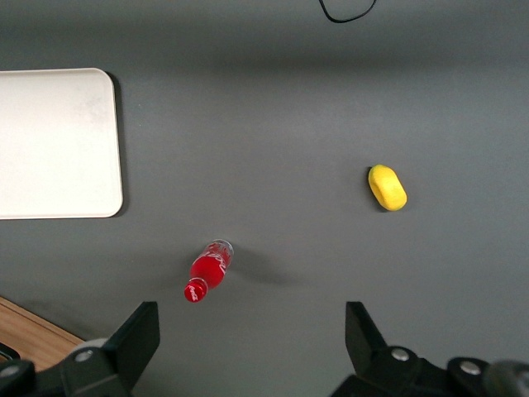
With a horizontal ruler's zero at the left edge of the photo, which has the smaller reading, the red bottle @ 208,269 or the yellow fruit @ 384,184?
the red bottle
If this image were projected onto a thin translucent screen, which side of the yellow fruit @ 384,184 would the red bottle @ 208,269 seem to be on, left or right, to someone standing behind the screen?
right
